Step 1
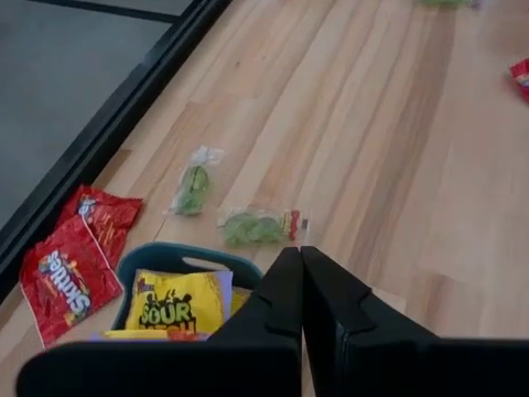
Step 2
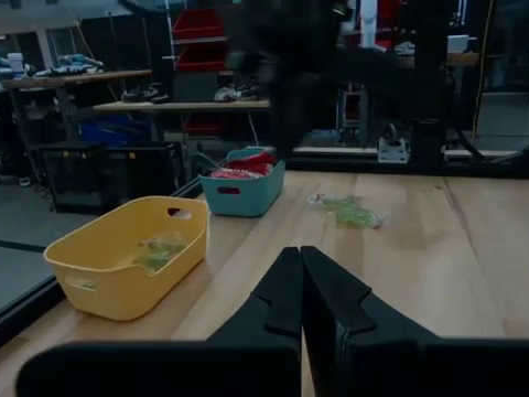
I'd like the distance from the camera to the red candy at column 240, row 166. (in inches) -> About 21.3in.
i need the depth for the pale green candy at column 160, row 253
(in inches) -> About 15.8in.
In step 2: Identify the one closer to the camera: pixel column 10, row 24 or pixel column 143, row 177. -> Pixel column 143, row 177.
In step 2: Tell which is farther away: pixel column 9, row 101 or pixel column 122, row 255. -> Pixel column 9, row 101.
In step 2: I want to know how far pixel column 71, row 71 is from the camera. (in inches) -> About 132.0in.
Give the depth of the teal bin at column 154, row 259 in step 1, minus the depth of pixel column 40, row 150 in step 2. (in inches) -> -96.9in.
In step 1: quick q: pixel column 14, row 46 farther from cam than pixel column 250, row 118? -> Yes.
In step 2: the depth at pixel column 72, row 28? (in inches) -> About 161.6in.
